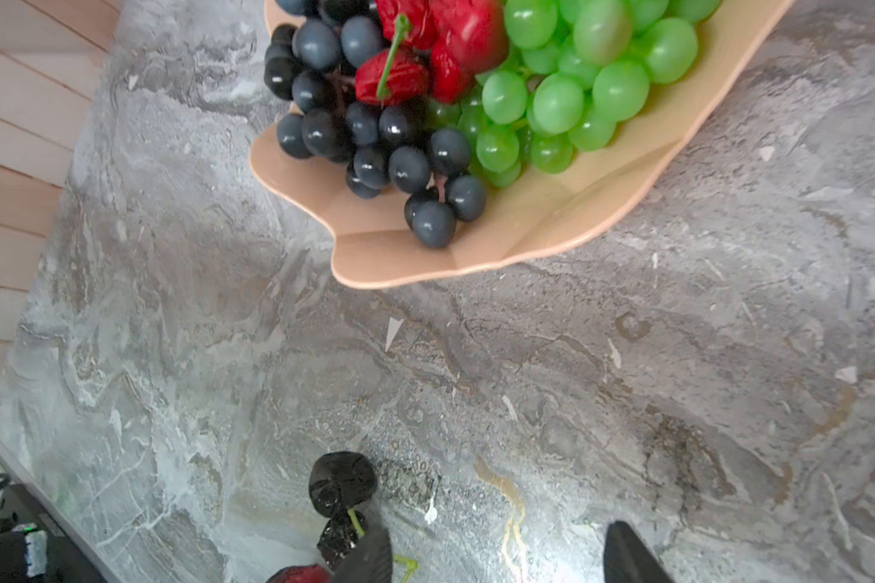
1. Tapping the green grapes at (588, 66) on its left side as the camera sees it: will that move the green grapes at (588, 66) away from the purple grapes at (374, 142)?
Yes.
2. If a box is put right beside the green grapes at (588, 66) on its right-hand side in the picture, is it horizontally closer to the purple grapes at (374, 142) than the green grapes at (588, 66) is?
No.
